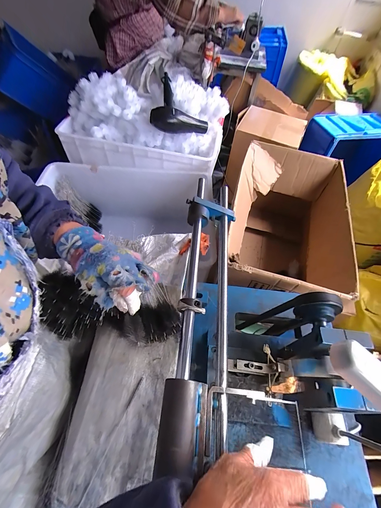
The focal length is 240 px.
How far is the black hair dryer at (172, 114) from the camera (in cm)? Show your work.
Edges: (161, 77), (206, 133)
Physical size: about 28.0 cm
Size in pixels = sqrt((206 - 161)^2 + (133 - 77)^2) = 72 px
Depth = focal length * physical size / size in pixels = 240 * 28.0 / 72 = 93.3 cm
